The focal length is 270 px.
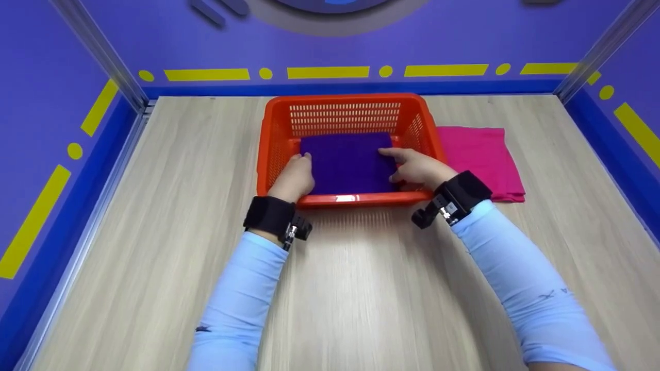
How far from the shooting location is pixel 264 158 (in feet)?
1.680

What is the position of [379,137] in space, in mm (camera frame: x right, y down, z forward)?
(117, -94, 599)

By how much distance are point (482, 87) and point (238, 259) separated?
78.5 cm

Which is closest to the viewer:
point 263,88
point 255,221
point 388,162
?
point 255,221

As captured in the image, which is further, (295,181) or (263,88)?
(263,88)

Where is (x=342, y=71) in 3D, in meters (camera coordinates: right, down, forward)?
(0.043, -0.290, 0.726)

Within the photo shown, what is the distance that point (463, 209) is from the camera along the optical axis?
40.2cm

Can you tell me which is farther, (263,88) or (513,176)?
(263,88)

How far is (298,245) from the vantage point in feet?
1.753

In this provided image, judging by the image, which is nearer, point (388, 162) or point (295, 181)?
point (295, 181)

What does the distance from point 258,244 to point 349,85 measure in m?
0.549

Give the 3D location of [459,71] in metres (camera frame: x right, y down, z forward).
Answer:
(0.357, -0.294, 0.730)

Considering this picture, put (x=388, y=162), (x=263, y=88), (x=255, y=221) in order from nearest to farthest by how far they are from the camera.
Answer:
(x=255, y=221), (x=388, y=162), (x=263, y=88)

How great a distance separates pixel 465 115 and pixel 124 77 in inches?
35.32

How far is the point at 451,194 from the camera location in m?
0.410

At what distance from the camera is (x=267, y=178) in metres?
0.495

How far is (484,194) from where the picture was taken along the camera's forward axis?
0.399m

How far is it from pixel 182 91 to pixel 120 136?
20.4 centimetres

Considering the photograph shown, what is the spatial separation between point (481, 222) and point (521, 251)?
5.7cm

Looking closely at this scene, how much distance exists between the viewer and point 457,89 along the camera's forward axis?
78.1cm

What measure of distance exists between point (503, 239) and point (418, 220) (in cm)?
12.2

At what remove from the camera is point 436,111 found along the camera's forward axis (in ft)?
2.406

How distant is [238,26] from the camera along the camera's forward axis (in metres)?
0.623
